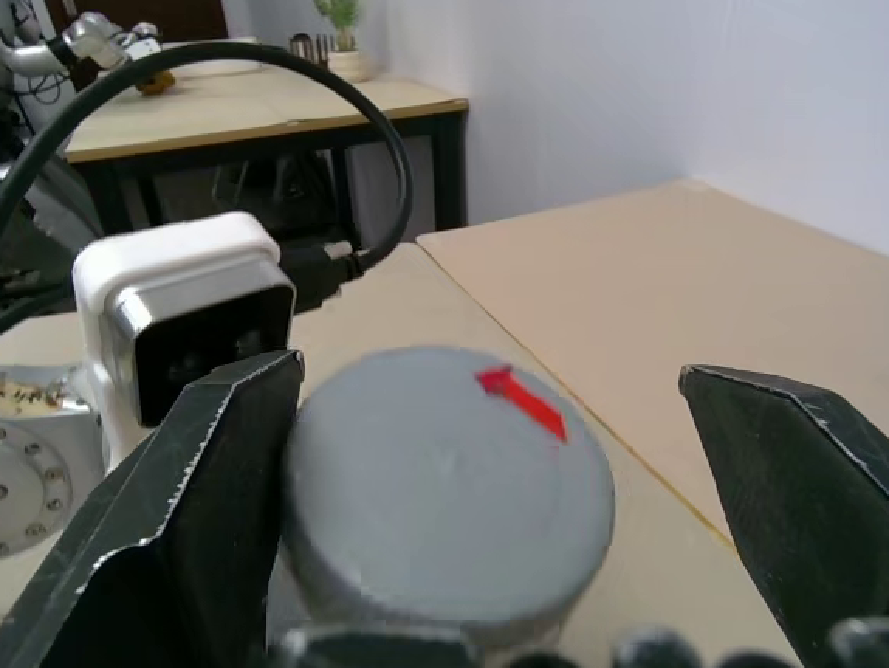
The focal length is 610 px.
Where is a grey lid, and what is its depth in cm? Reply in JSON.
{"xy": [437, 507], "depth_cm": 8.0}
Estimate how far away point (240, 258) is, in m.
0.155
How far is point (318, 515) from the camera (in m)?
0.077
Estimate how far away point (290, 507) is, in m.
0.077
